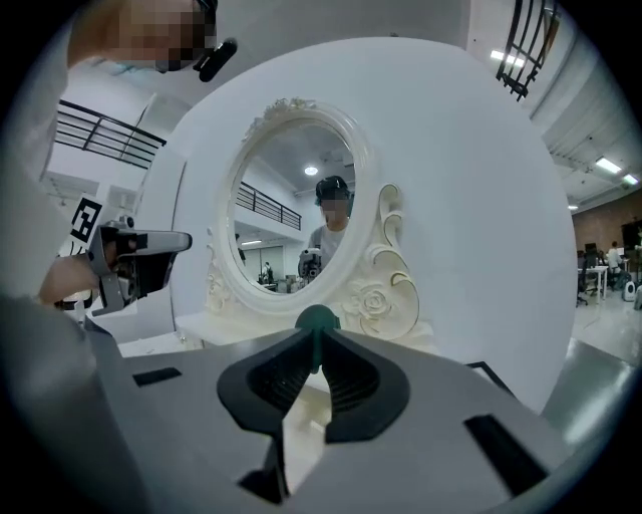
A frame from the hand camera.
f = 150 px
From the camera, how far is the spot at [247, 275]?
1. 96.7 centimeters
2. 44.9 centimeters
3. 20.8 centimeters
2
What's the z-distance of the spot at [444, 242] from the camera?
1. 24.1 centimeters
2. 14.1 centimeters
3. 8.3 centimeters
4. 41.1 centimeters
1
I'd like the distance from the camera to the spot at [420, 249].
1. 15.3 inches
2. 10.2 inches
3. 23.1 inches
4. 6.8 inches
2
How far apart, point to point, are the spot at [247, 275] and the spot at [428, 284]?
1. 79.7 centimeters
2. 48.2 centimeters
2
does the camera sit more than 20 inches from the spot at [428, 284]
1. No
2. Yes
1
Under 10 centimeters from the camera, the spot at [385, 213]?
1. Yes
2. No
2
